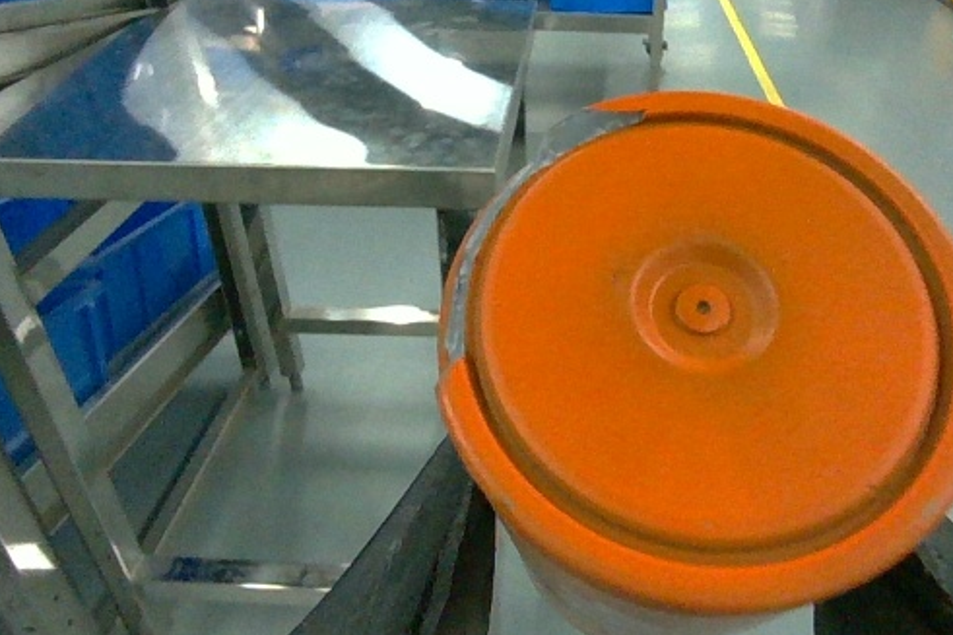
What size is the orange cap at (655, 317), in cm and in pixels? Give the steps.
True size ≈ 4.4 cm
Opposite edges: (501, 210), (943, 516)
Size in pixels = sqrt((943 - 501)^2 + (516 - 210)^2) = 538 px
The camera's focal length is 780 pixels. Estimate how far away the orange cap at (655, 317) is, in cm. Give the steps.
Distance from the camera = focal length * true size / size in pixels = 780 * 4.4 / 538 = 6.4 cm
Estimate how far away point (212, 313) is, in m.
1.418
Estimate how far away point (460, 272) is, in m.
0.069
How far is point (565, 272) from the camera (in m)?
0.067
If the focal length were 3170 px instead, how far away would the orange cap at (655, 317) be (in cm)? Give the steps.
Distance from the camera = focal length * true size / size in pixels = 3170 * 4.4 / 538 = 25.9 cm
